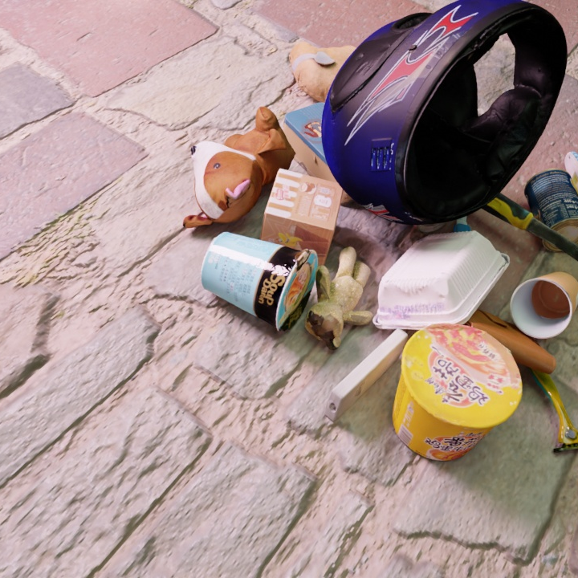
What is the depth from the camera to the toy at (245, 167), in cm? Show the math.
Edges: (183, 220), (294, 156)
Actual size across the view ≈ 17.7 cm
Size in the image = √((294 − 183)² + (220 − 156)²) = 128 px
Focal length ≈ 740 px
Depth = focal length × actual size / size in the image = 740 × 17.7 / 128 = 102.3 cm
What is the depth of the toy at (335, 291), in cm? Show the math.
Edges: (340, 252), (340, 344)
Actual size across the view ≈ 11.9 cm
Size in the image = 344 − 252 = 92 px
Depth = focal length × actual size / size in the image = 740 × 11.9 / 92 = 95.7 cm
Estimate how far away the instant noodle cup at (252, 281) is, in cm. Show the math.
Edges: (203, 259), (309, 295)
Actual size across the view ≈ 14.0 cm
Size in the image = √((309 − 203)² + (295 − 259)²) = 112 px
Depth = focal length × actual size / size in the image = 740 × 14.0 / 112 = 92.5 cm
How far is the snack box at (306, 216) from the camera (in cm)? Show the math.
Edges: (310, 175), (289, 247)
Actual size across the view ≈ 10.3 cm
Size in the image = √((310 − 289)² + (247 − 175)²) = 75 px
Depth = focal length × actual size / size in the image = 740 × 10.3 / 75 = 101.6 cm
